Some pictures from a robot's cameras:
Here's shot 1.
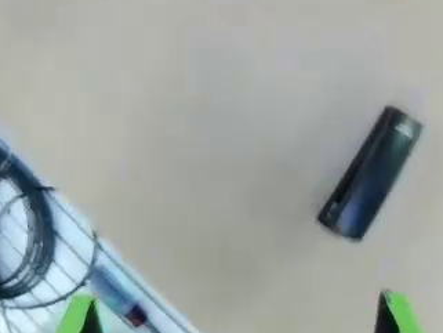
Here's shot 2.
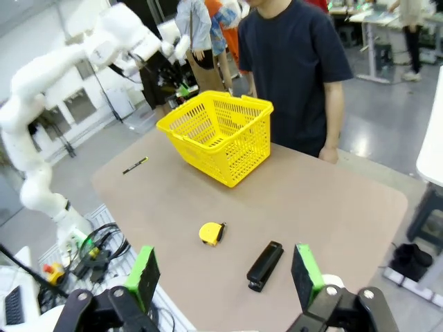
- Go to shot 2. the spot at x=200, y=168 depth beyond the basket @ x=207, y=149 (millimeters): 222
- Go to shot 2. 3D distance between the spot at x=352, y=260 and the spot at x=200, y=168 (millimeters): 569
